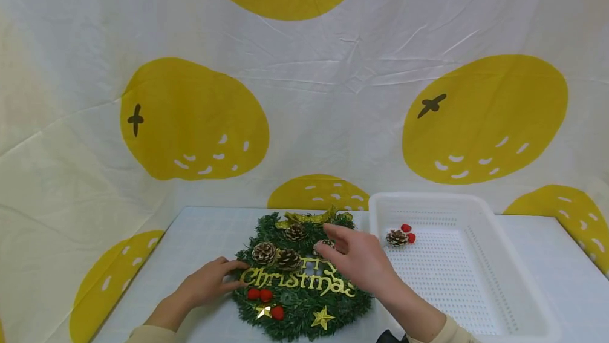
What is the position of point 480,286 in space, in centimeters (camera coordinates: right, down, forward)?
(35.6, 25.8, 53.3)

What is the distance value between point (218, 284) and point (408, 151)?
48.6 centimetres

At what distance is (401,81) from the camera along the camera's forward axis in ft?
1.693

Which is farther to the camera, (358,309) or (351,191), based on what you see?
(351,191)

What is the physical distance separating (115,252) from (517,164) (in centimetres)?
88.0

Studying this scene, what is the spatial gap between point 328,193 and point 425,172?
25.0 cm

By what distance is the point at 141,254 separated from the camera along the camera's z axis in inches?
25.29

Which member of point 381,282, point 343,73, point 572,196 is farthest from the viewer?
point 572,196

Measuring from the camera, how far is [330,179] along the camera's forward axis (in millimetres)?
701

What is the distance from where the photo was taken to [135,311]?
1.834 feet

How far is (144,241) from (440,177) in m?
0.690

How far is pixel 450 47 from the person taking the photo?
1.535 feet

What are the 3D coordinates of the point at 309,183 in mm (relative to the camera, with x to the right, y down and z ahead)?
(15, 35, 718)

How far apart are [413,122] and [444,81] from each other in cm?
10.3

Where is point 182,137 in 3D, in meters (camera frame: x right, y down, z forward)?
(-0.269, -0.084, 0.653)

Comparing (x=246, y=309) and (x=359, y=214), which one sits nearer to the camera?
(x=246, y=309)

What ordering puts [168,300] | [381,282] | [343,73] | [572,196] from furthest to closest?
[572,196] → [343,73] → [168,300] → [381,282]

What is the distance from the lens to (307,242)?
62.8 centimetres

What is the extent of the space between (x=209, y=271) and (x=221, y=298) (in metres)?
0.075

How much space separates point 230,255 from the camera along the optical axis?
65.8 cm

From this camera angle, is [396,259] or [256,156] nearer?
[396,259]

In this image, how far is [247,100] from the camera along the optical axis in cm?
58.1

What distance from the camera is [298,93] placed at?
21.86 inches
